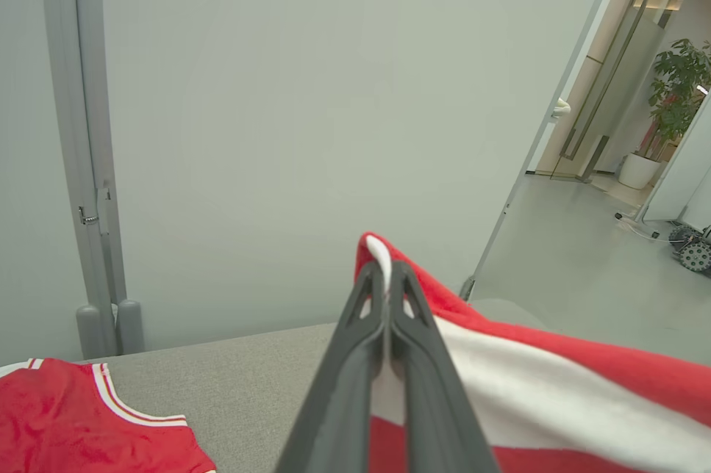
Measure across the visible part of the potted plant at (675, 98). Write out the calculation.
Physical size ≈ 126.3 cm
Opposite edges: (651, 178), (692, 44)
Size in the image = √((692 - 651)² + (178 - 44)²) = 140 px
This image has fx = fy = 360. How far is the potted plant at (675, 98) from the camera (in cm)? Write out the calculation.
Depth = focal length × physical size / size in the image = 360 × 126.3 / 140 = 324.8 cm
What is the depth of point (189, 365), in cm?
47.8
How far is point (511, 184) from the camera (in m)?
0.95
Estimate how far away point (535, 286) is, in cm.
174.8
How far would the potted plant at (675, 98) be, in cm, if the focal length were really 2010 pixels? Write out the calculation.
Depth = focal length × physical size / size in the image = 2010 × 126.3 / 140 = 1813.3 cm
